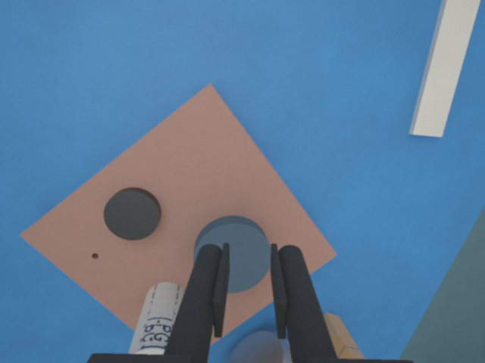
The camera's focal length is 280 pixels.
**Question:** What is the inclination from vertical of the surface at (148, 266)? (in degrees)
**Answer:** 90 degrees

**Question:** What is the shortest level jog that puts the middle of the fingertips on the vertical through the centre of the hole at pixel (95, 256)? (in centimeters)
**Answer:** 10.1 cm

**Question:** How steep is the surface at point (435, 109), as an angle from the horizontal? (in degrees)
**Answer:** 0 degrees

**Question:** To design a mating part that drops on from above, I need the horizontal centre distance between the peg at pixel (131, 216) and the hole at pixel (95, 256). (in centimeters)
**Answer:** 4.2 cm

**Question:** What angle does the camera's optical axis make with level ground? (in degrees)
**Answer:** 73 degrees

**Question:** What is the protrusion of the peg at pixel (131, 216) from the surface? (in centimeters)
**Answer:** 0.8 cm

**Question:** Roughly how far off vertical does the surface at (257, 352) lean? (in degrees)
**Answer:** 0 degrees

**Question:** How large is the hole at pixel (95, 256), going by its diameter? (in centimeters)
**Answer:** 0.4 cm

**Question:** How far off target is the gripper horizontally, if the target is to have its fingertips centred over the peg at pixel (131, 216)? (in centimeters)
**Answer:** 6.5 cm

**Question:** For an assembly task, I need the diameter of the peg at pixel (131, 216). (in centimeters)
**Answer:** 3.4 cm

